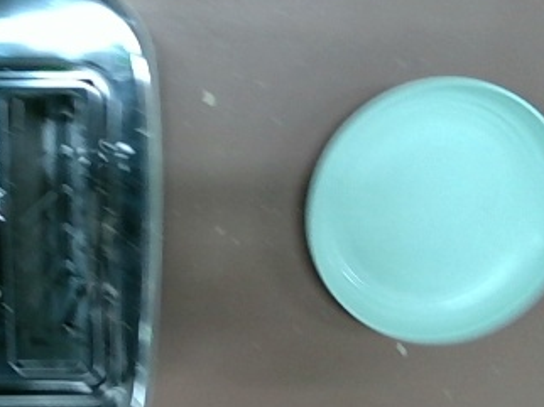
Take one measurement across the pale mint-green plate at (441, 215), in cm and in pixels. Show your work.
Physical size ~ 20.1 cm
Edge pixels: (441, 78), (441, 341)
Apparent size = 341 - 78 = 263 px
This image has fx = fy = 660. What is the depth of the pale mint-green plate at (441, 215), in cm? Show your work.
Depth = focal length * physical size / apparent size = 660 * 20.1 / 263 = 50.4 cm
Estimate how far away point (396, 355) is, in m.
0.529
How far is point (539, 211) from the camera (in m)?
0.493
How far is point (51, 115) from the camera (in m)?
0.308
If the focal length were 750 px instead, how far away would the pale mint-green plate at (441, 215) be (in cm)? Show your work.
Depth = focal length * physical size / apparent size = 750 * 20.1 / 263 = 57.3 cm
